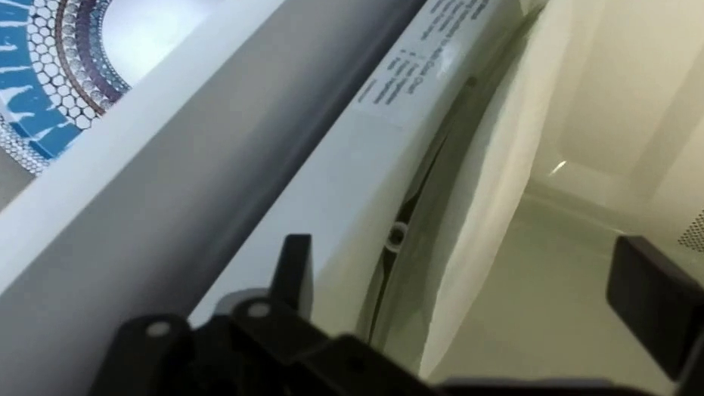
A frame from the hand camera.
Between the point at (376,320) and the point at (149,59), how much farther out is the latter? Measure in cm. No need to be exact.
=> 34 centimetres behind.
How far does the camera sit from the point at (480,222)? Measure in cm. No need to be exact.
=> I'd estimate 37 centimetres.
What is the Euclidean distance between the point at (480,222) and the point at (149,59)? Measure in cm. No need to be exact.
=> I get 41 centimetres.
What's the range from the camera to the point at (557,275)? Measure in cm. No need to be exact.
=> About 50 centimetres.
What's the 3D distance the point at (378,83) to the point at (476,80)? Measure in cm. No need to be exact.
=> About 5 centimetres.
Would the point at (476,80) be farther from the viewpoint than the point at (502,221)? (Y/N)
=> N
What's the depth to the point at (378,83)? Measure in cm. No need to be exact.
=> I'd estimate 22 centimetres.
